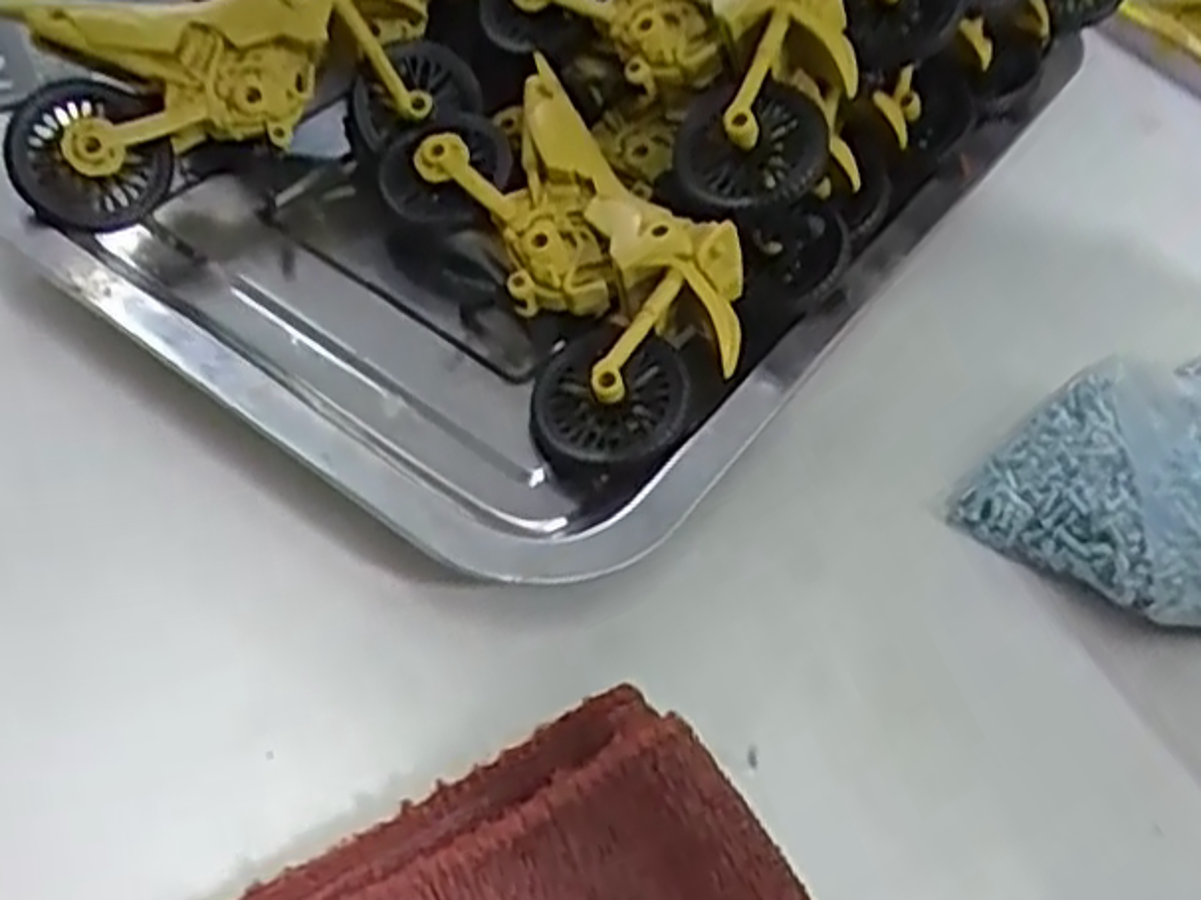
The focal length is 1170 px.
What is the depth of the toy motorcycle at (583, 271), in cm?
29.3
